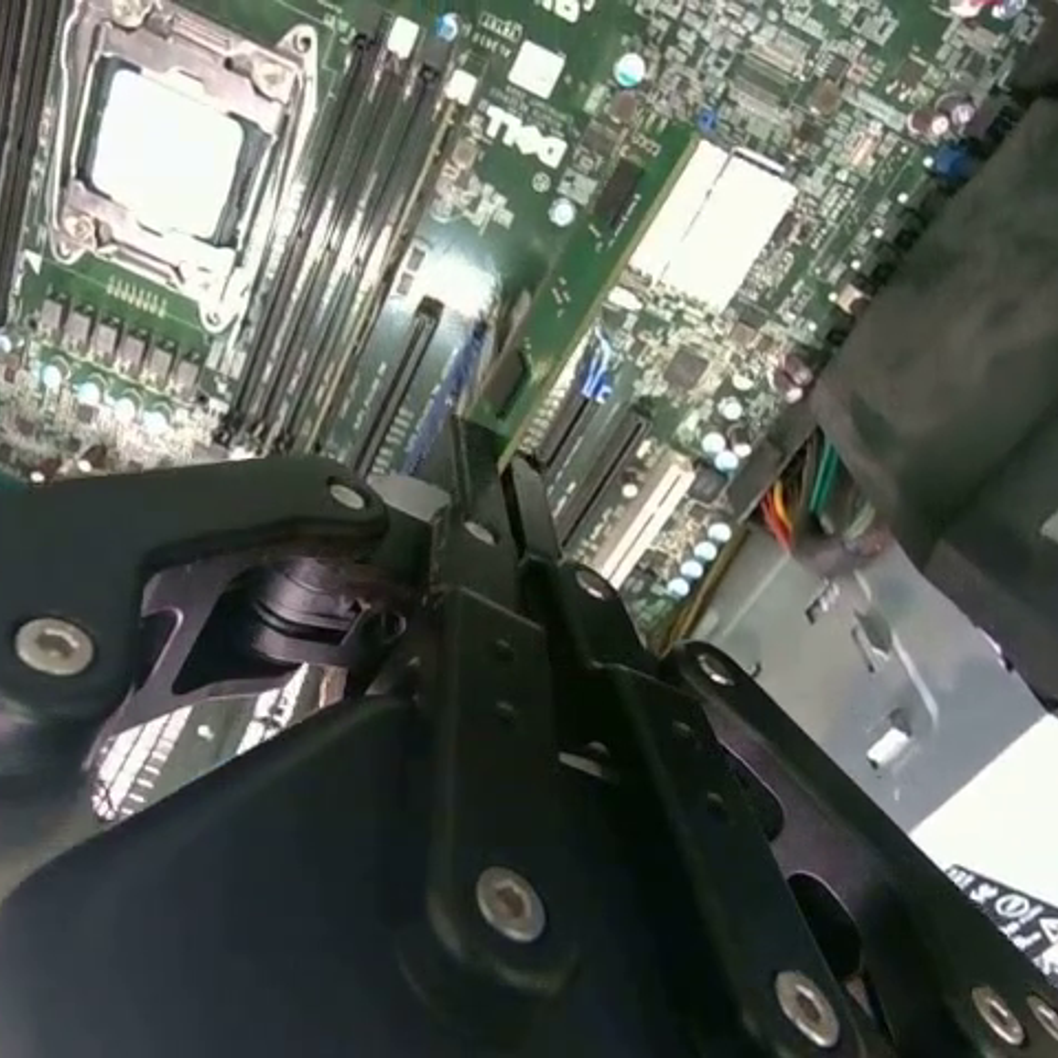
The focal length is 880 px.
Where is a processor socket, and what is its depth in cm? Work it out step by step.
Location: (184, 115)
Edges: (52, 147), (290, 182)
Apparent size = √((290 - 52)² + (182 - 147)²) = 241 px
Physical size ≈ 7.9 cm
Depth = focal length · physical size / apparent size = 880 · 7.9 / 241 = 28.8 cm
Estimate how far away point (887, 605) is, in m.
0.235
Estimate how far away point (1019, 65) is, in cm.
23.9
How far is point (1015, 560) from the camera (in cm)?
17.7
